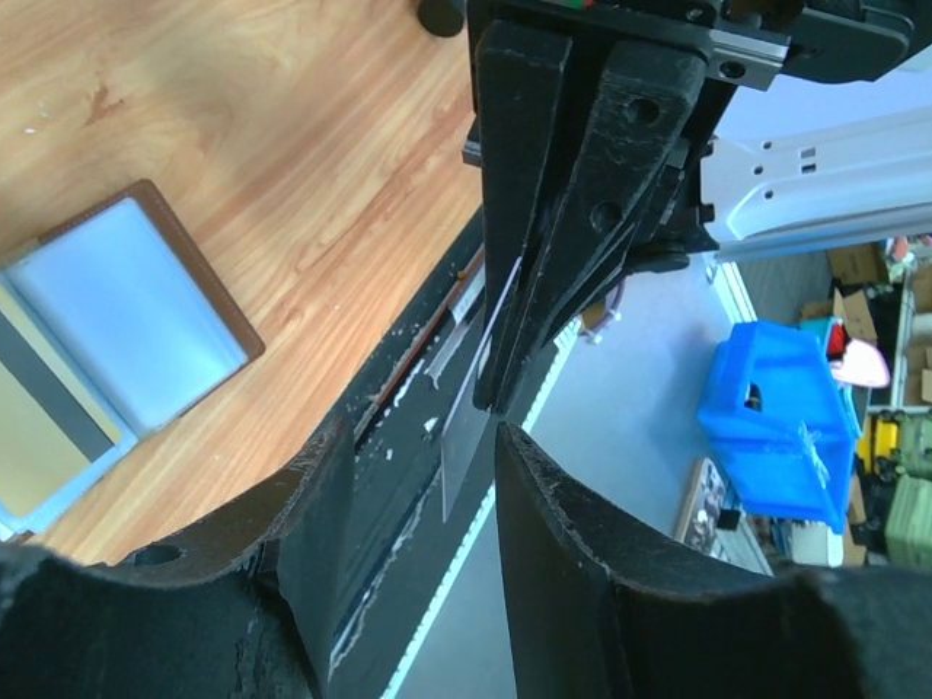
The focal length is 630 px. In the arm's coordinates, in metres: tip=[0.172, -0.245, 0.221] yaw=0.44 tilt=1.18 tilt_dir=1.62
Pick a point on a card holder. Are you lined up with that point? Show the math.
Card holder: pixel (153, 377)
Where the gripper would land if lowered vertically: (135, 430)
Error right in the image ≈ 0.005 m
Error up in the image ≈ 0.024 m
Image right, in the arm's axes = (cos(yaw), sin(yaw)) = (cos(0.44), sin(0.44)) = (0.905, 0.426)
Image up, in the arm's axes = (-sin(yaw), cos(yaw)) = (-0.426, 0.905)
Move = error right × image right + error up × image up = 0.005 × (0.905, 0.426) + 0.024 × (-0.426, 0.905) = (-0.006, 0.024) m
New position = tip + move = (0.172, -0.245) + (-0.006, 0.024) = (0.166, -0.221) m
Length of the move = √((-0.006)² + 0.024²) = 0.025 m
Lined up (within 0.02 m)? 0.025 ≥ 0.02, so no
